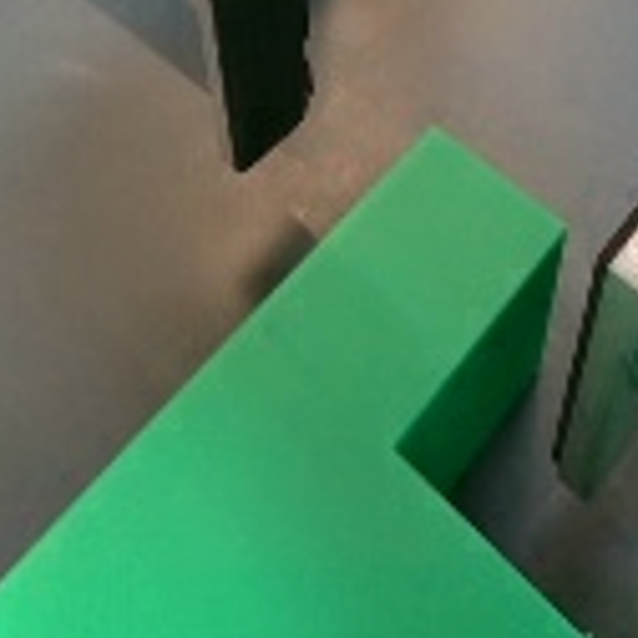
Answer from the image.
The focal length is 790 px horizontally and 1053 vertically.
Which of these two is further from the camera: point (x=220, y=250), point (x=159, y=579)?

point (x=220, y=250)

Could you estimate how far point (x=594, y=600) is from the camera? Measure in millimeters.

131

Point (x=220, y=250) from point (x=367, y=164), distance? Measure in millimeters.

38

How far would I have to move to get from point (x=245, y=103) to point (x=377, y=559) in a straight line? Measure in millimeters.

91

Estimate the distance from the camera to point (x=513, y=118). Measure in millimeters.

193

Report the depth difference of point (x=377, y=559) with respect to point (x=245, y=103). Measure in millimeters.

-67

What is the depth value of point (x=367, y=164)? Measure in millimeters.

188

